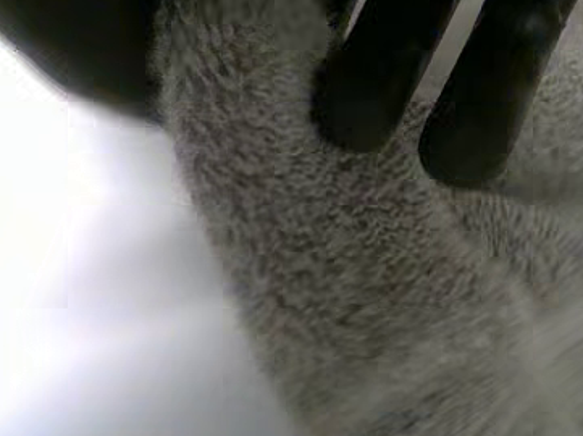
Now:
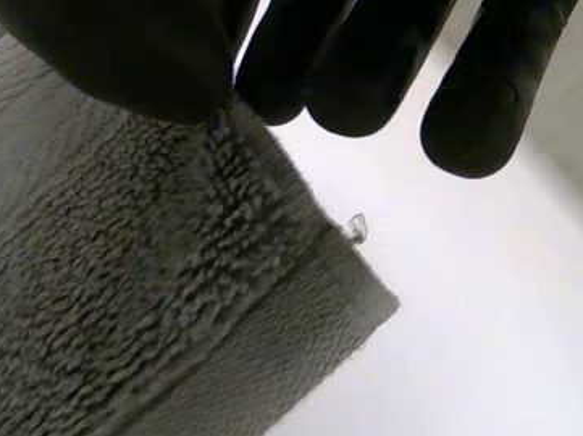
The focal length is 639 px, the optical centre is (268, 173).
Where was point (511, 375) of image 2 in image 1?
out of view
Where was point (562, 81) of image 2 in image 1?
out of view
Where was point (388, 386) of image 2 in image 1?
out of view
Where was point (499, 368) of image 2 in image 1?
out of view
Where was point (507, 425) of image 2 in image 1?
out of view
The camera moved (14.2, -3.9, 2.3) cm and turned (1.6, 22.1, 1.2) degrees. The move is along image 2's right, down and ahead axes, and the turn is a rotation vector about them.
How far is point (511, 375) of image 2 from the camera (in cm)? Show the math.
In image 1: out of view, so can't triangulate
Estimated depth ≈ 38.7 cm
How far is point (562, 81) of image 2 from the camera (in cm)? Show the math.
In image 1: out of view, so can't triangulate
Estimated depth ≈ 58.9 cm
